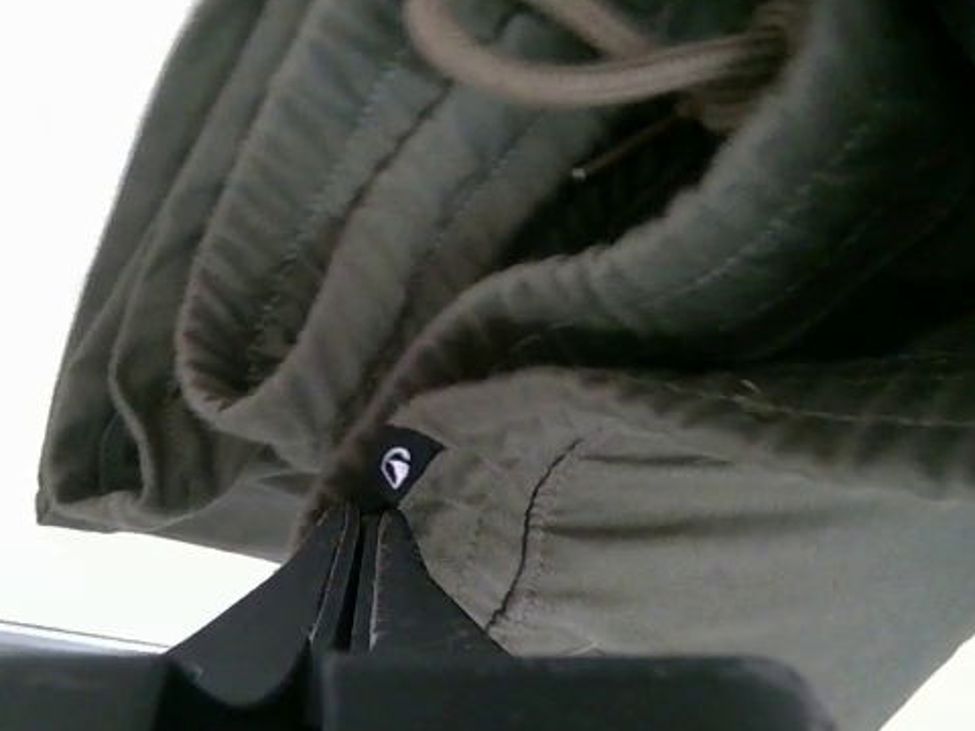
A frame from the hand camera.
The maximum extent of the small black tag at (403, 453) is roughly 16 millimetres.
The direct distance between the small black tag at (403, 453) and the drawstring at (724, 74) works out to 78 millimetres.
